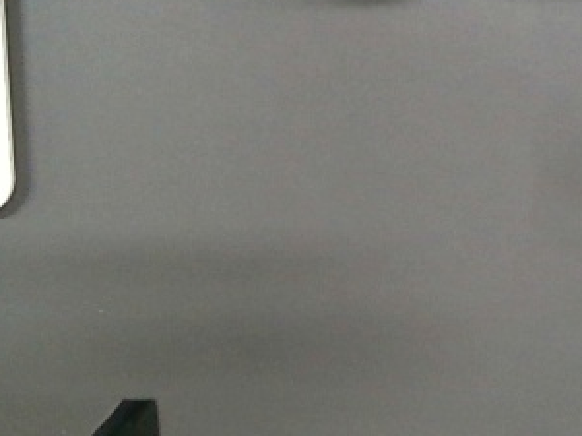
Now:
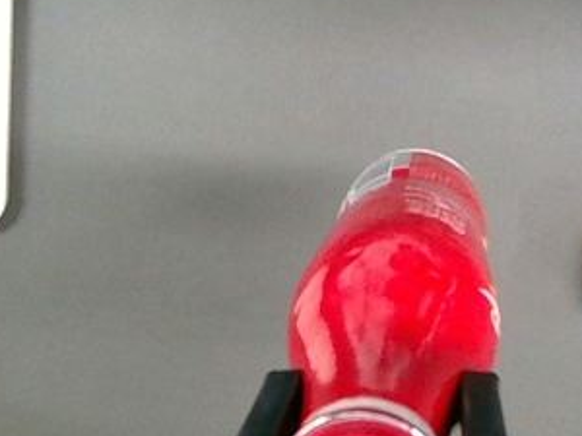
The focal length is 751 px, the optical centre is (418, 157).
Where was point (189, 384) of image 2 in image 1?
[212, 352]
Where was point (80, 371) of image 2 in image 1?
[101, 349]
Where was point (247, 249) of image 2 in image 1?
[258, 205]
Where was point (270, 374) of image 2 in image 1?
on the gripper
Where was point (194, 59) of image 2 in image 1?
[187, 15]
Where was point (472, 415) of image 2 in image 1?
on the gripper
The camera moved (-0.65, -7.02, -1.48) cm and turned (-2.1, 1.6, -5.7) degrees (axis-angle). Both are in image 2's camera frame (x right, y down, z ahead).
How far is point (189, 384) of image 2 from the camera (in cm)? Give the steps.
Same point in image 1: (212, 352)
Lens distortion: small
Without the rotation = (212, 352) rotated by (2.1, -1.6, 5.7) degrees = (174, 302)
Parallax in y = 302 - 384 = -82 px
Pixels from centre = 302 - 157 = 145 px
Depth = (focal length × move down - pixels from centre × move ahead) / parallax = (751 × (-7.02) - 145 × (-1.48)) / (-82) = (-5272.02 - (-214.6)) / (-82) = -5057.42 / (-82) = 61.7 cm
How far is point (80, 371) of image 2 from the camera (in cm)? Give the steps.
Same point in image 1: (101, 349)
Lens distortion: small
Without the rotation = (101, 349) rotated by (2.1, -1.6, 5.7) degrees = (62, 289)
Parallax in y = 289 - 371 = -82 px
Pixels from centre = 289 - 157 = 132 px
Depth = (focal length × move down - pixels from centre × move ahead) / parallax = (751 × (-7.02) - 132 × (-1.48)) / (-82) = (-5272.02 - (-195.36)) / (-82) = -5076.66 / (-82) = 61.9 cm
